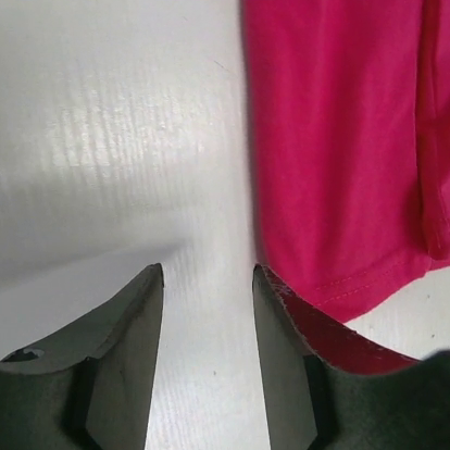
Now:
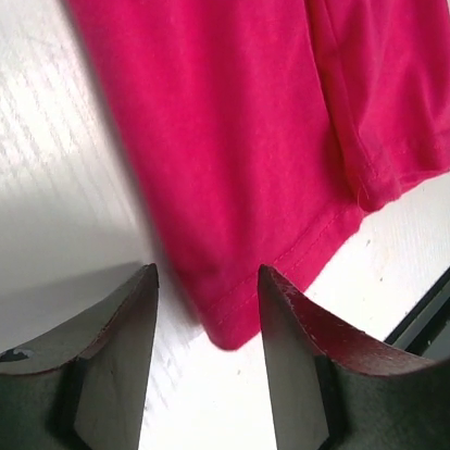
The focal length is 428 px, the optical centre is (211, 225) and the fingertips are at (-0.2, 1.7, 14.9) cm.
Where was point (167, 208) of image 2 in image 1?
[276, 208]
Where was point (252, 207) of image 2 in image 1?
[341, 227]
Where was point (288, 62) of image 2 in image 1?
[394, 121]
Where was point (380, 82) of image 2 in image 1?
out of view
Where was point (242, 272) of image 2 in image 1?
[321, 280]
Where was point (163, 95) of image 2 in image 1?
[296, 123]
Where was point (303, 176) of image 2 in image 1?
[386, 216]
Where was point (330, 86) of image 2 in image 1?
[424, 148]
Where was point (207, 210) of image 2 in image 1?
[305, 219]
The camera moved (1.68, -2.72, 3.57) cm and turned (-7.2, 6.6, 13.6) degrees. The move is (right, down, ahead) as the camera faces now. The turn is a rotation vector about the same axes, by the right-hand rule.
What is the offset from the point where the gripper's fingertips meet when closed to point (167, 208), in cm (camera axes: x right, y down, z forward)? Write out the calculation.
In image 1: (276, 208)
Lens distortion: small
Corrected for the turn = (276, 208) rotated by (7.2, -6.6, -13.6) degrees = (215, 145)
Shift in y = 145 − 208 = -63 px
Pixels from centre = 145 − 225 = -80 px
Depth = (focal length × move down − pixels from centre × move ahead) ÷ shift = (428 × (-2.72) − (-80) × 3.57) ÷ (-63) = (-1164.16 − (-285.6)) ÷ (-63) = -878.56 ÷ (-63) = 13.9 cm
Right of the camera = (x − centre x) × depth ÷ focal length = (167 − 211) × 13.9 ÷ 428 = -1.4 cm
Down from the camera = (y − centre y) × depth ÷ focal length = (208 − 225) × 13.9 ÷ 428 = -0.6 cm
Offset = (right, down, depth) − fingertips = (-1.4, -0.6, 13.9) − (-0.2, 1.7, 14.9) = (-1.2, -2.3, -1.0) cm
Between the fingers? no
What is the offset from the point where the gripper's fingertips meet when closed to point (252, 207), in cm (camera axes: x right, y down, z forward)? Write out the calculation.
In image 1: (341, 227)
Lens distortion: small
Corrected for the turn = (341, 227) rotated by (7.2, -6.6, -13.6) degrees = (281, 150)
Shift in y = 150 − 207 = -57 px
Pixels from centre = 150 − 225 = -75 px
Depth = (focal length × move down − pixels from centre × move ahead) ÷ shift = (428 × (-2.72) − (-75) × 3.57) ÷ (-57) = (-1164.16 − (-267.75)) ÷ (-57) = -896.41 ÷ (-57) = 15.7 cm
Right of the camera = (x − centre x) × depth ÷ focal length = (252 − 211) × 15.7 ÷ 428 = 1.5 cm
Down from the camera = (y − centre y) × depth ÷ focal length = (207 − 225) × 15.7 ÷ 428 = -0.7 cm
Offset = (right, down, depth) − fingertips = (1.5, -0.7, 15.7) − (-0.2, 1.7, 14.9) = (1.7, -2.4, 0.8) cm
Between the fingers? no
